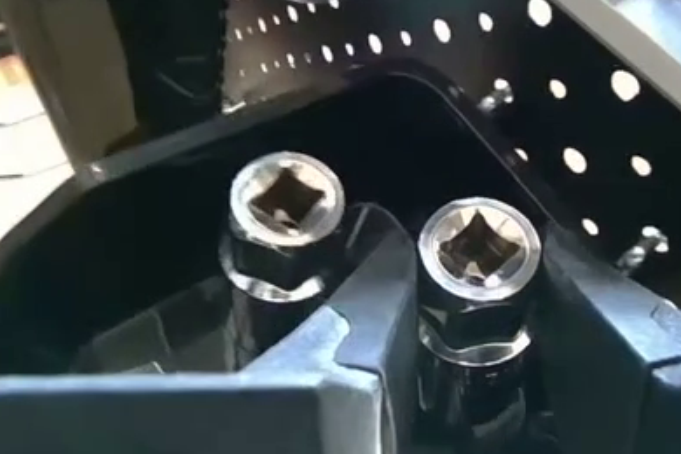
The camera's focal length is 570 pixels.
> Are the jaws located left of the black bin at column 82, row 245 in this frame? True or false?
false
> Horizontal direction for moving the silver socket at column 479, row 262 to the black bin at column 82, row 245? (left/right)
left
